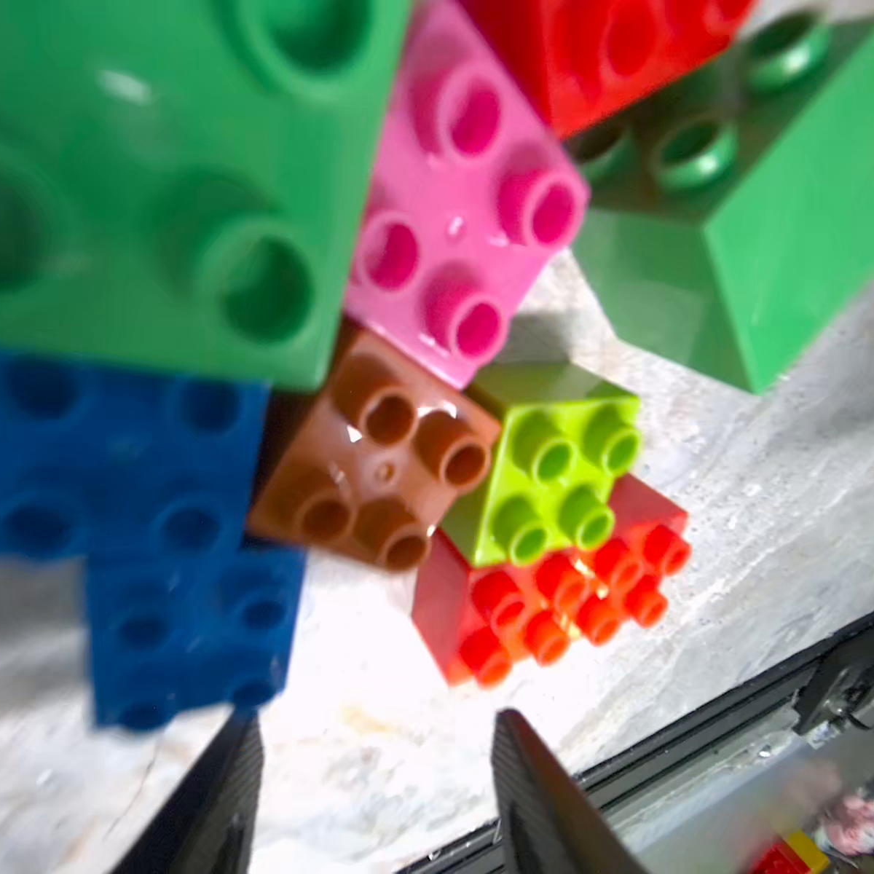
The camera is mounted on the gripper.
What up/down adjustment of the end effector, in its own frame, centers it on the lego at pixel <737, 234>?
Up: 8.1cm
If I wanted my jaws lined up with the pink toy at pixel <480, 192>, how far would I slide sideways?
Right: 1.4cm
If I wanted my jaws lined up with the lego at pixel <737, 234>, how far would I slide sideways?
Right: 5.3cm
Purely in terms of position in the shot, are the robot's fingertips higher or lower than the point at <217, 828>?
Higher
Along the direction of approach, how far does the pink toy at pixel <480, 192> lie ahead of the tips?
Approx. 0.9cm
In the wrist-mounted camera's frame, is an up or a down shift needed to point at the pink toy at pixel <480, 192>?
Up
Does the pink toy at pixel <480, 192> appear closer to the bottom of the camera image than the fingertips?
No
